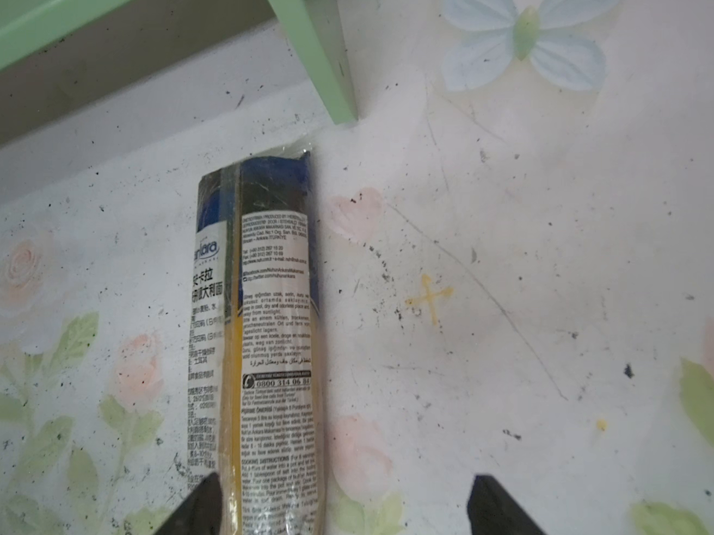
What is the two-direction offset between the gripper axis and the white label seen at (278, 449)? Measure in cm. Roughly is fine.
To center the white label seen at (278, 449) on the tool axis, the gripper moves 3 cm to the left and 6 cm down.
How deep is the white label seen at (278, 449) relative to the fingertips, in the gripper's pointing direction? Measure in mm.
61 mm ahead.
